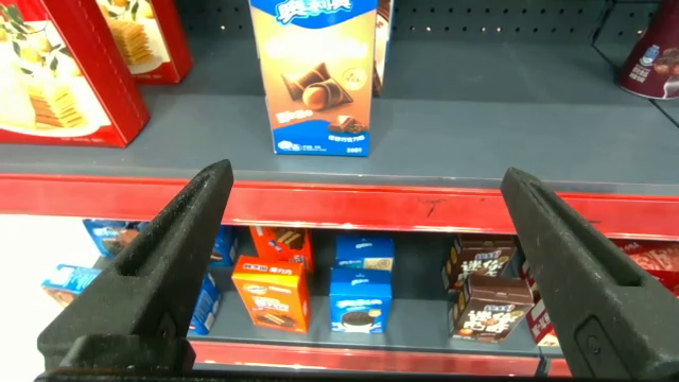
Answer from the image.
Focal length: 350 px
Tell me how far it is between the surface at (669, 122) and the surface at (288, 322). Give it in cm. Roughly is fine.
53 centimetres
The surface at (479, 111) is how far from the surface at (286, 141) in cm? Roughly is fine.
20 centimetres
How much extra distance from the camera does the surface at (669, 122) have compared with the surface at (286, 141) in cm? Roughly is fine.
5 centimetres
